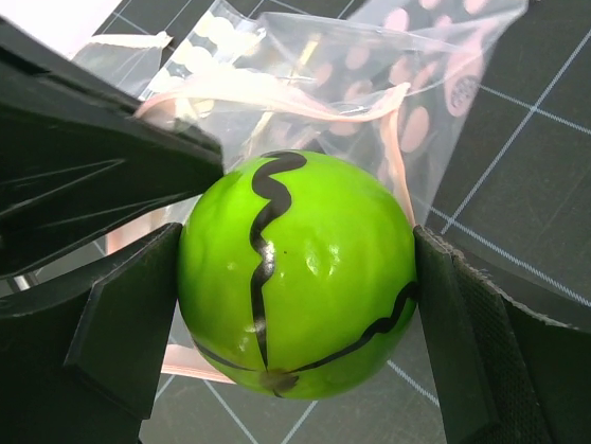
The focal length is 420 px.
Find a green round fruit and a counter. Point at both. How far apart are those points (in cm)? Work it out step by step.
Green round fruit: pixel (299, 269), depth ~ 10.6 cm
Counter: pixel (558, 179), depth ~ 28.8 cm
Gap across the image ~ 18.1 cm
Depth gap = 28.8 - 10.6 = 18.2 cm
Straight-line distance = sqrt(gap across the image**2 + depth gap**2) = sqrt(18.1**2 + 18.2**2) = 25.7 cm
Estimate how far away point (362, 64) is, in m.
0.381
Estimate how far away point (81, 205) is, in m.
0.130
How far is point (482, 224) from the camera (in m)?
0.296
